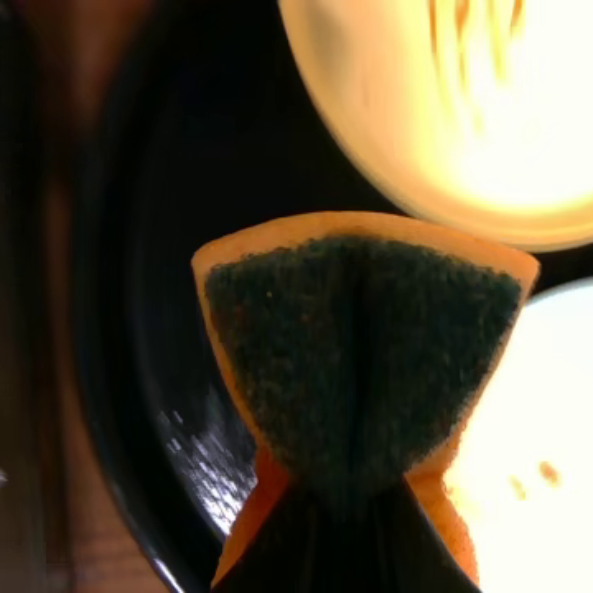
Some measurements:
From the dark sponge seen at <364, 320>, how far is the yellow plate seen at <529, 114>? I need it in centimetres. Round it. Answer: 16 centimetres.
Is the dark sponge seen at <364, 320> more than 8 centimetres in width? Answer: No.
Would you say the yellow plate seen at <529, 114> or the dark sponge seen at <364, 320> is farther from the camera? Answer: The yellow plate.
